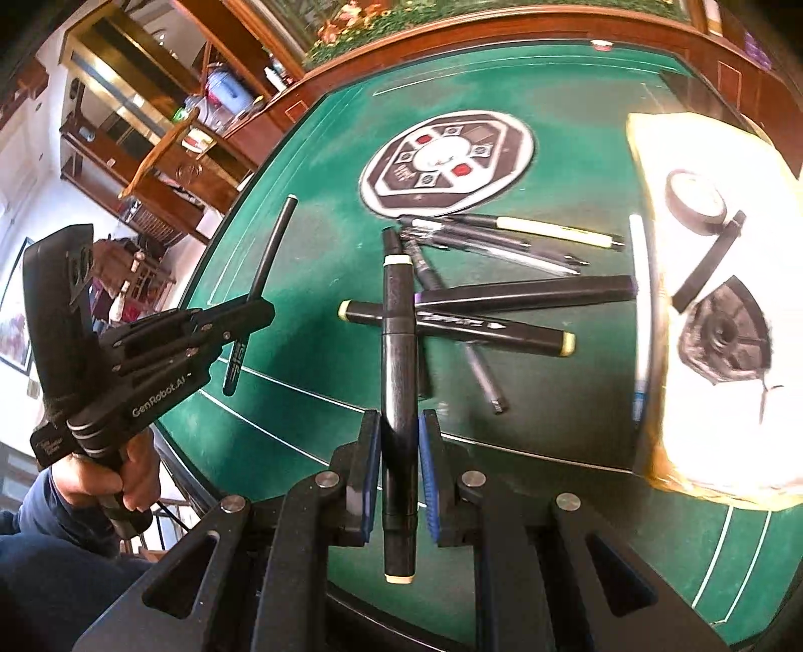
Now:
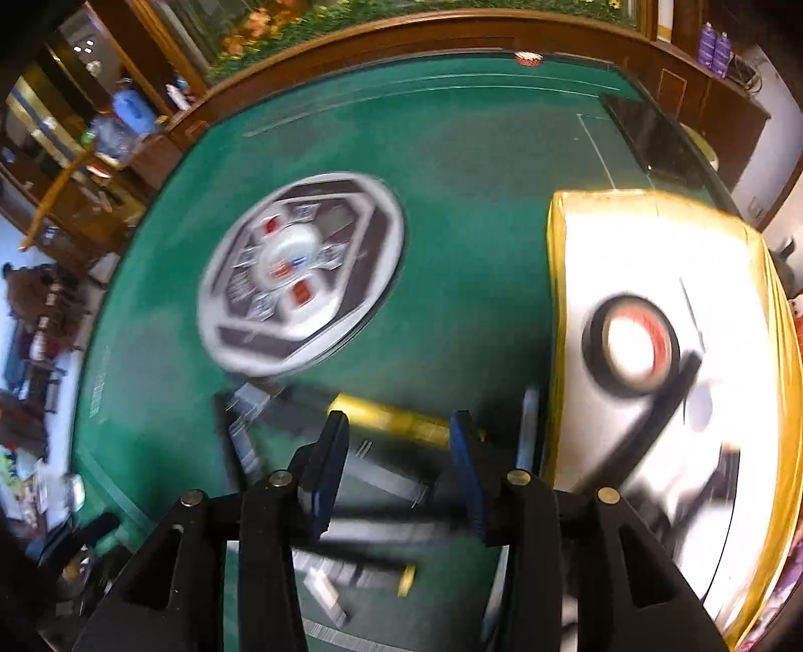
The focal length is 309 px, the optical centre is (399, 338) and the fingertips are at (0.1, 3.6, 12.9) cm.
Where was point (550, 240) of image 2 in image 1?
[631, 138]
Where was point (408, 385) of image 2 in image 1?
[553, 212]
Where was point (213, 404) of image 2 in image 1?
[383, 238]
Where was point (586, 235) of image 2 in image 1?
[652, 136]
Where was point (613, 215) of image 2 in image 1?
[666, 123]
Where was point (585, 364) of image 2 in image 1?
[668, 207]
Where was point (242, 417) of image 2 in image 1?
[414, 240]
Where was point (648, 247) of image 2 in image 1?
[695, 147]
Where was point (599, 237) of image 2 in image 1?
[661, 138]
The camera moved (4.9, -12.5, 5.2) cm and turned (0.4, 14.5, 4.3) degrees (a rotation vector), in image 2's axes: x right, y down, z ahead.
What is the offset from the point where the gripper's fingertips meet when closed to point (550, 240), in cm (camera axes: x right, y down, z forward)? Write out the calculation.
Same point in image 1: (631, 138)
Lens distortion: too large to triangulate
Estimated depth ≈ 15.8 cm
Right of the camera ≈ 8.7 cm
Down from the camera ≈ -5.7 cm
From the fingertips = (right, down, depth) - fingertips = (8.7, -5.7, 15.8) - (0.1, 3.6, 12.9) = (8.6, -9.3, 2.9) cm
Is that point where the fingertips would close? no
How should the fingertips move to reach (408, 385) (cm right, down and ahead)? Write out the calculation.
Same point in image 1: (553, 212)
Lens distortion: too large to triangulate
Estimated depth ≈ 16.8 cm
Right of the camera = (x - centre x) * depth / focal length = (408 - 399) * 16.8 / 309 = 0.5 cm
Down from the camera = (y - centre y) * depth / focal length = (385 - 338) * 16.8 / 309 = 2.6 cm
From the fingertips = (right, down, depth) - fingertips = (0.5, 2.6, 16.8) - (0.1, 3.6, 12.9) = (0.4, -1.0, 3.9) cm
Is that point where the fingertips would close? no
